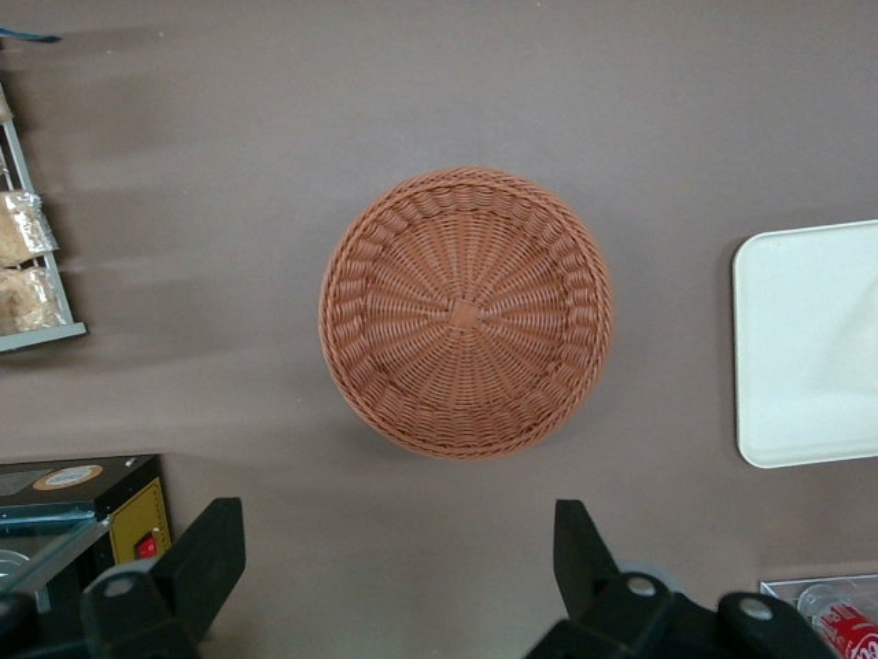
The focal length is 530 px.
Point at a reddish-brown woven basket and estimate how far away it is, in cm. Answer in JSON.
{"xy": [468, 298], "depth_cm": 57.0}
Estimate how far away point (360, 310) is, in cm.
56.7
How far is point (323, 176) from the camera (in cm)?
56.3
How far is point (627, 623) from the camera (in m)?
0.092
